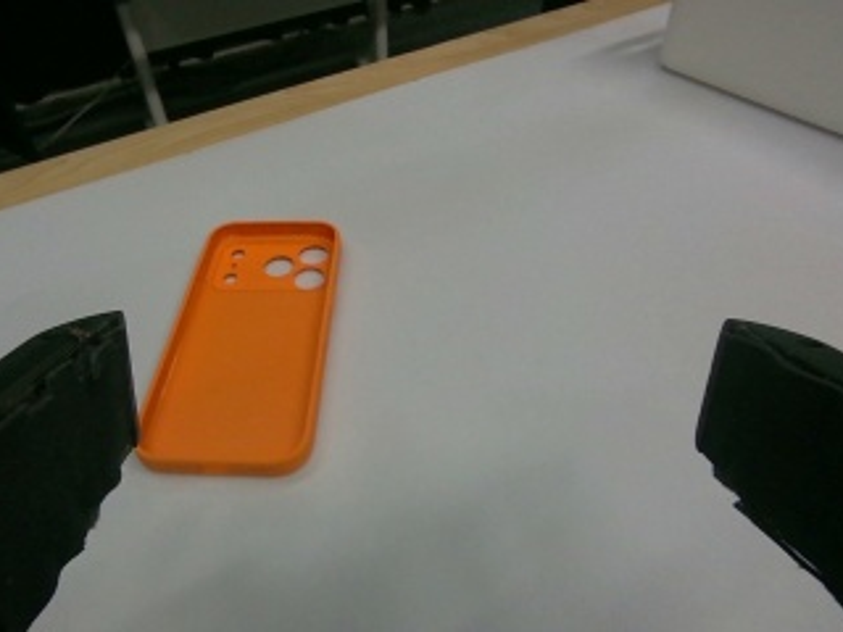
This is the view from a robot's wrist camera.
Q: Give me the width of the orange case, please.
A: 75 mm
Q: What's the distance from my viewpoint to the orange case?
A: 251 mm
